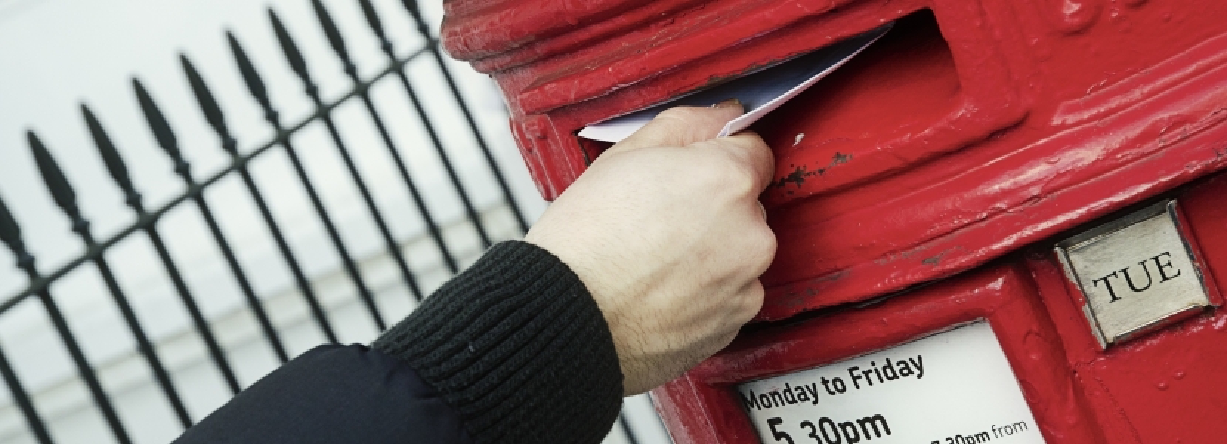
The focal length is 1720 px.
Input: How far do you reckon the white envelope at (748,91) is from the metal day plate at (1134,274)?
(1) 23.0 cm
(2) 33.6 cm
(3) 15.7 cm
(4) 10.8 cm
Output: (1) 23.0 cm
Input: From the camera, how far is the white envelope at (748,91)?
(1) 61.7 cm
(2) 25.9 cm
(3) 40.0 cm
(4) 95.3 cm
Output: (4) 95.3 cm
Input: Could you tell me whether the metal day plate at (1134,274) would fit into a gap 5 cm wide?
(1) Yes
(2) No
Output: (2) No
